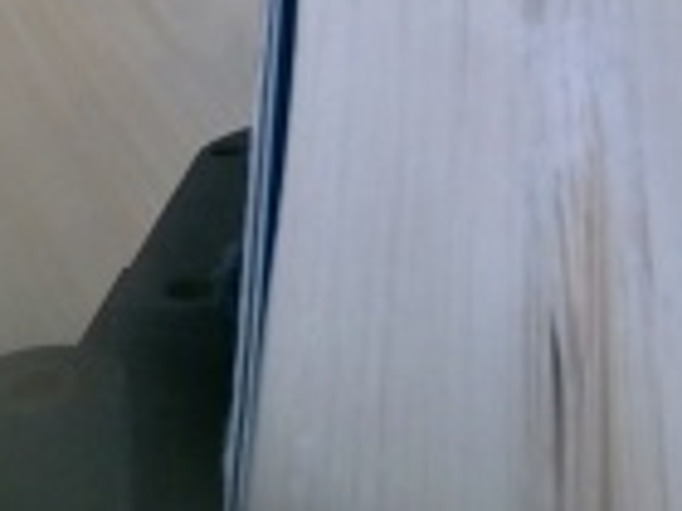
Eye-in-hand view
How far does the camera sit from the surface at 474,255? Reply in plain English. The depth is 7.0 cm.
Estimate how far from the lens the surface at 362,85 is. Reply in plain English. Approximately 7.4 cm.
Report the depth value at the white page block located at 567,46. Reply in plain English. It's about 7.3 cm away.
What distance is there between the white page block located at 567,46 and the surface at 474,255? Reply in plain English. I get 1.7 cm.
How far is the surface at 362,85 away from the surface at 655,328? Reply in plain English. Roughly 2.6 cm in a straight line.
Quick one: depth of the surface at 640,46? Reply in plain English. Estimated at 7.3 cm.
